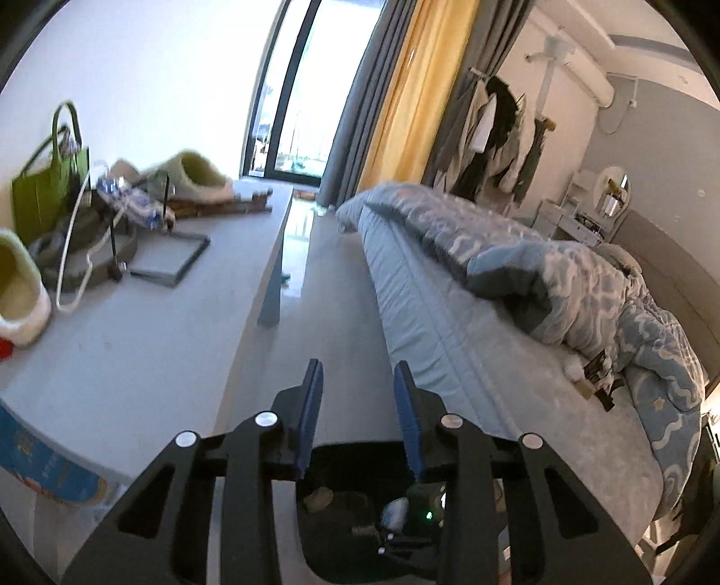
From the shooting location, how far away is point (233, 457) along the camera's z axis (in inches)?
2.38

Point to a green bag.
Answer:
(45,189)

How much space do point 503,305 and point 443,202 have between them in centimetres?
58.1

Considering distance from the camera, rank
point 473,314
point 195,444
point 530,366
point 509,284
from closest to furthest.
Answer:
point 195,444, point 530,366, point 509,284, point 473,314

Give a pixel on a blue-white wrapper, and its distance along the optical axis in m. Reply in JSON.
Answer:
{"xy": [131, 203], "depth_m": 0.313}

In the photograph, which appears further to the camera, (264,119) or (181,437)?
(264,119)

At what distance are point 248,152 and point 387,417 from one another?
6.890 ft

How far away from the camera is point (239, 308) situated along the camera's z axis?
0.29m

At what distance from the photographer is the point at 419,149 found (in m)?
1.68

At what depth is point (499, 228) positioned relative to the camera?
92.6cm

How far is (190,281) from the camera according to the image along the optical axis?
11.91 inches

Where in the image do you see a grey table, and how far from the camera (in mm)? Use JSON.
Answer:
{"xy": [135, 342], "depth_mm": 207}

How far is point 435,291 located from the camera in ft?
1.83

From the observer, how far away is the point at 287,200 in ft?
1.99

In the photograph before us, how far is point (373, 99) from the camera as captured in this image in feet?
4.80

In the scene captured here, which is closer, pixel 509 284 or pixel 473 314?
pixel 509 284

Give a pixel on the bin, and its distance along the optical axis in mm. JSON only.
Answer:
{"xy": [342, 455], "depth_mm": 393}

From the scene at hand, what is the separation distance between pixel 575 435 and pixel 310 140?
7.719 ft

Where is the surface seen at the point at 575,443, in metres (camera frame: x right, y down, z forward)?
(0.291, 0.195, 0.245)

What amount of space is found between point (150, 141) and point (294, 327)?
853 millimetres

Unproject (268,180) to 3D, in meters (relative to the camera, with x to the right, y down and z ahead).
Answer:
(-0.718, -0.948, 2.013)
